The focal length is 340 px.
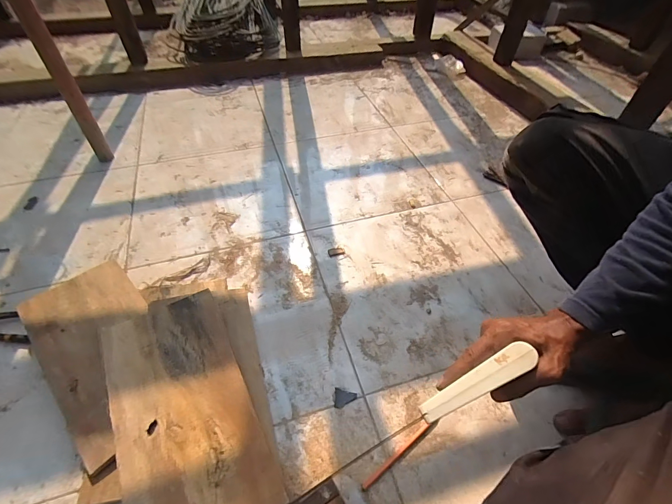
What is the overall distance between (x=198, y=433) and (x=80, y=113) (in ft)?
2.99

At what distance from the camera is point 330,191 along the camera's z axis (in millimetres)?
906

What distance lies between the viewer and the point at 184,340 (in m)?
0.53

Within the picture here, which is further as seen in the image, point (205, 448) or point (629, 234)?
point (205, 448)

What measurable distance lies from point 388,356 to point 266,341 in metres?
0.22

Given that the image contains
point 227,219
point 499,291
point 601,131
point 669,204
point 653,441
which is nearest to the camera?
point 653,441

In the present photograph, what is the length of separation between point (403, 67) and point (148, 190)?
120.5cm

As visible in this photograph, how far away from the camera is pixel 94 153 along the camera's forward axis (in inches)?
39.02

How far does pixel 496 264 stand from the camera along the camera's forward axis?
751mm

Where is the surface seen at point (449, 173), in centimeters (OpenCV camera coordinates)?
(33.0, -22.6, 97.1)

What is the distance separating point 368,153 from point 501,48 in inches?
30.65

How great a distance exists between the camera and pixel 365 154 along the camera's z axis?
103.2cm

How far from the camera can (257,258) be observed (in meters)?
0.75

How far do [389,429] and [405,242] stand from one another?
0.40 meters

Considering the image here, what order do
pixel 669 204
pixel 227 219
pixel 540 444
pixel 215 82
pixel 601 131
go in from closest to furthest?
pixel 669 204 < pixel 601 131 < pixel 540 444 < pixel 227 219 < pixel 215 82

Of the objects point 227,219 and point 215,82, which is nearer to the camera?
point 227,219

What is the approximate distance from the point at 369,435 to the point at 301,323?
22.4cm

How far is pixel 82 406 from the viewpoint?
0.50 m

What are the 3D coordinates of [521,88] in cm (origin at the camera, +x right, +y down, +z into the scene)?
(67.5, -59.3, 121.8)

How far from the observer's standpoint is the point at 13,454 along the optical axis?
496 millimetres

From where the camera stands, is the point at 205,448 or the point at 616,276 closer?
the point at 616,276

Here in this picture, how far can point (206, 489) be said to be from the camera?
410 millimetres

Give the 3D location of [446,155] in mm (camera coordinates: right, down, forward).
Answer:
(339, -296, 1028)
